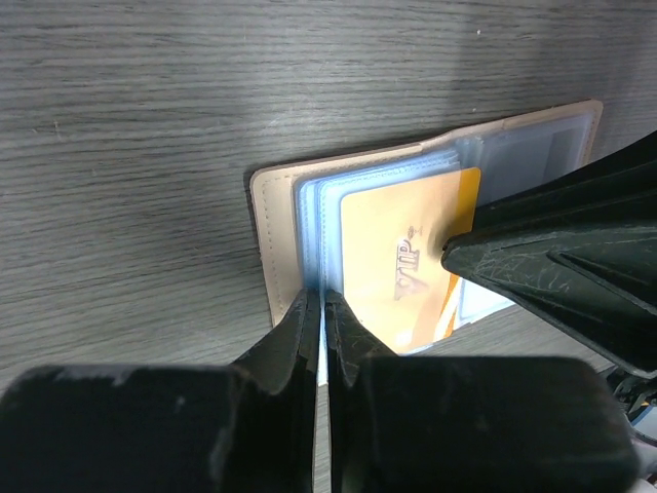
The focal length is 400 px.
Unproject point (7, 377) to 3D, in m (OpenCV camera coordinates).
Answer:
(-0.096, 0.038, 0.118)

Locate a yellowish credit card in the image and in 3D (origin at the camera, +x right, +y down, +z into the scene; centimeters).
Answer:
[395,258], at (2.5, 0.4, 15.3)

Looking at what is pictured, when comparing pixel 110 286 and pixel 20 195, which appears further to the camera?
pixel 110 286

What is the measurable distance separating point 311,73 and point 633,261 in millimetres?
116

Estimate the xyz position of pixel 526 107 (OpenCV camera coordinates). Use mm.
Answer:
(78, -56, 159)

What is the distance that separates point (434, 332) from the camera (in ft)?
0.61

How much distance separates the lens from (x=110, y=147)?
0.10m

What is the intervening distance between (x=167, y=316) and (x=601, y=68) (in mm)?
197

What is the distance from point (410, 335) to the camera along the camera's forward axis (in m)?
0.18

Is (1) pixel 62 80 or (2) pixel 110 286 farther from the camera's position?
(2) pixel 110 286

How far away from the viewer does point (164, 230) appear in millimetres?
118

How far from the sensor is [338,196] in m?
0.13

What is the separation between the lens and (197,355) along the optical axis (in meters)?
0.14

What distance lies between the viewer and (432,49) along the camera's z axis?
12.9 centimetres

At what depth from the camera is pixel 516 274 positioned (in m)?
0.14

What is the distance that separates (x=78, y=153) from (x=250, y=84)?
0.155 feet

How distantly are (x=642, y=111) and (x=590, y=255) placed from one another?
0.11 m
